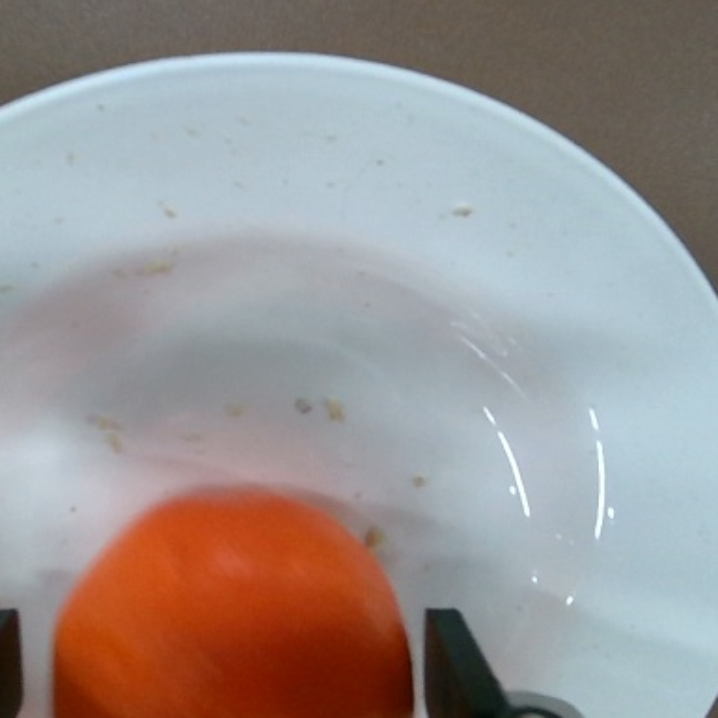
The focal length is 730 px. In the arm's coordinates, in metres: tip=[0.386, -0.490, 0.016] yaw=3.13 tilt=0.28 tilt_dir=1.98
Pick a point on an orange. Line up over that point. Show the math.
Orange: at (234, 638)
Going straight down, the gripper lands at: (223, 628)
Offset right in the image ≈ 0.001 m
Offset up in the image ≈ 0.022 m
Image right, in the arm's axes = (cos(yaw), sin(yaw)) = (cos(3.13), sin(3.13)) = (-1.000, 0.012)
Image up, in the arm's axes = (-sin(yaw), cos(yaw)) = (-0.012, -1.000)
Move = offset right × image right + offset up × image up = 0.001 × (-1.000, 0.012) + 0.022 × (-0.012, -1.000) = (-0.001, -0.022) m
Goal = tip + move = (0.386, -0.490) + (-0.001, -0.022) = (0.385, -0.512) m
Distance to move = √((-0.001)² + (-0.022)²) = 0.022 m
Already lined up (within 0.02 m)? 0.022 ≥ 0.02, so no
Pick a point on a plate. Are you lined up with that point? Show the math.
Plate: at (226, 198)
Going straight down, the gripper lands at: (223, 628)
Offset right in the image ≈ 0.006 m
Offset up in the image ≈ 0.094 m
Image right, in the arm's axes = (cos(yaw), sin(yaw)) = (cos(3.13), sin(3.13)) = (-1.000, 0.012)
Image up, in the arm's axes = (-sin(yaw), cos(yaw)) = (-0.012, -1.000)
Move = offset right × image right + offset up × image up = 0.006 × (-1.000, 0.012) + 0.094 × (-0.012, -1.000) = (-0.007, -0.094) m
Goal = tip + move = (0.386, -0.490) + (-0.007, -0.094) = (0.379, -0.584) m
Distance to move = √((-0.007)² + (-0.094)²) = 0.094 m
Lined up (within 0.02 m)? 0.094 ≥ 0.02, so no
